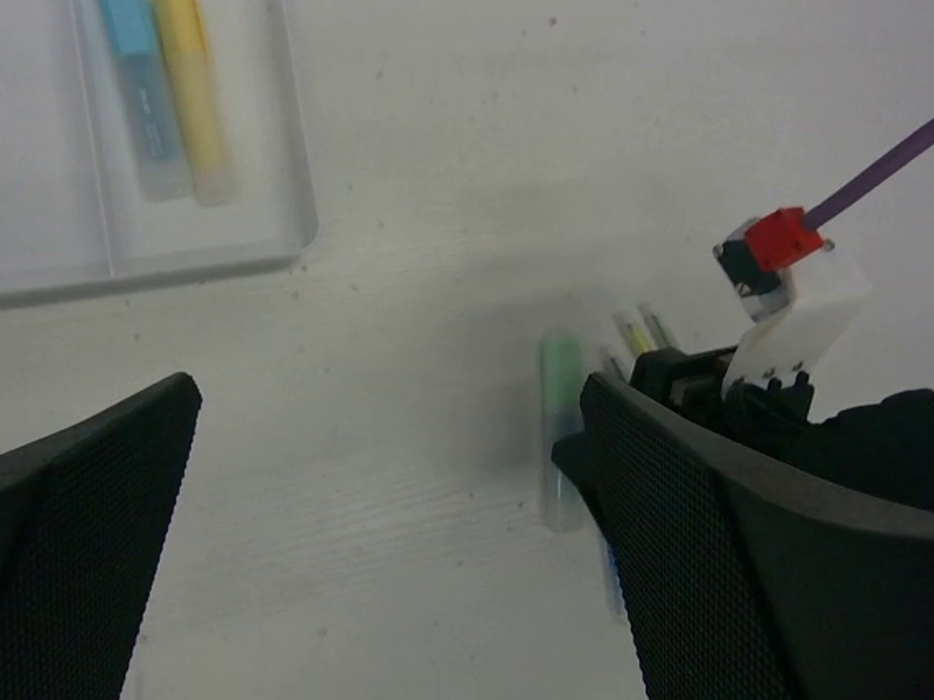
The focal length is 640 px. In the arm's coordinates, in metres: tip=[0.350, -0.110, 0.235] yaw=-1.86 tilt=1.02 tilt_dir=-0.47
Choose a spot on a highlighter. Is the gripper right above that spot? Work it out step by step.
Highlighter: at (182, 28)
Going straight down, the gripper lands at: (284, 412)
Gap right in the image: about -0.063 m
Gap up in the image: about 0.198 m
Image right, in the arm's axes = (cos(yaw), sin(yaw)) = (cos(-1.86), sin(-1.86)) = (-0.285, -0.958)
Image up, in the arm's axes = (-sin(yaw), cos(yaw)) = (0.958, -0.285)
Move = gap right * image right + gap up * image up = -0.063 * (-0.285, -0.958) + 0.198 * (0.958, -0.285) = (0.208, 0.004) m
New position = tip + move = (0.350, -0.110) + (0.208, 0.004) = (0.558, -0.106) m
Length of the move = sqrt(0.208^2 + 0.004^2) = 0.208 m
Lined up (within 0.02 m)? 0.208 >= 0.02, so no
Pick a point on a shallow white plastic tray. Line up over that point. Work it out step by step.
Shallow white plastic tray: at (14, 201)
Going straight down, the gripper lands at: (284, 412)
Gap right in the image: about -0.138 m
Gap up in the image: about 0.104 m
Image right, in the arm's axes = (cos(yaw), sin(yaw)) = (cos(-1.86), sin(-1.86)) = (-0.285, -0.958)
Image up, in the arm's axes = (-sin(yaw), cos(yaw)) = (0.958, -0.285)
Move = gap right * image right + gap up * image up = -0.138 * (-0.285, -0.958) + 0.104 * (0.958, -0.285) = (0.139, 0.103) m
New position = tip + move = (0.350, -0.110) + (0.139, 0.103) = (0.489, -0.007) m
Length of the move = sqrt(0.139^2 + 0.103^2) = 0.173 m
Lined up before moving (within 0.02 m)? 0.173 >= 0.02, so no
